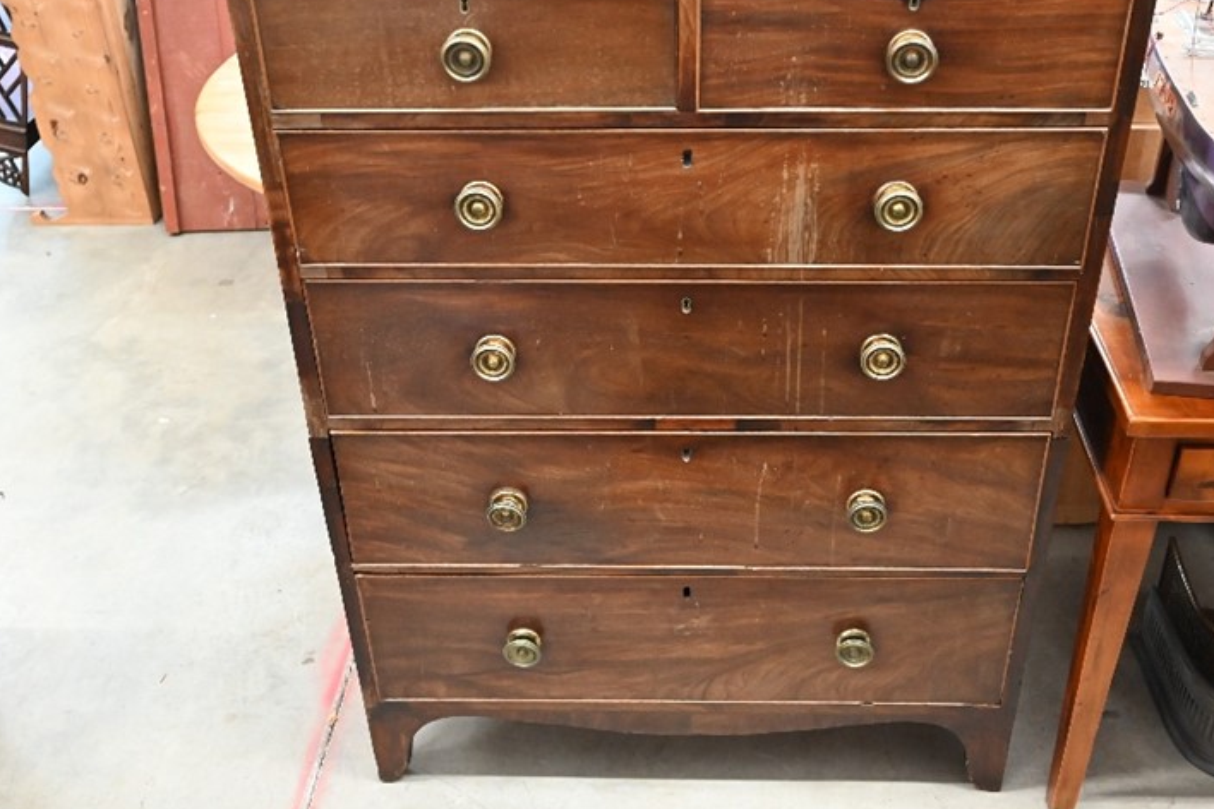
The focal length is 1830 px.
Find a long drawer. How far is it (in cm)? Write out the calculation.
Location: (691, 199)
Endpoints: (294, 199), (1089, 199)
Size in the image = 1089 - 294 = 795 px
True size ≈ 94.6 cm
Depth = focal length · true size / size in the image = 1830 · 94.6 / 795 = 217.8 cm
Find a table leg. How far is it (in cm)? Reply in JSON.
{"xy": [1096, 648], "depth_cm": 254.2}
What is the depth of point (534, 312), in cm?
228.8
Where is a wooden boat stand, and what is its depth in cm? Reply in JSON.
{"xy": [1201, 307], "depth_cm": 245.4}
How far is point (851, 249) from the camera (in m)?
2.218
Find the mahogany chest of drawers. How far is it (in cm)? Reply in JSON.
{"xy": [690, 252], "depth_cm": 222.0}
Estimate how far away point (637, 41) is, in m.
2.075
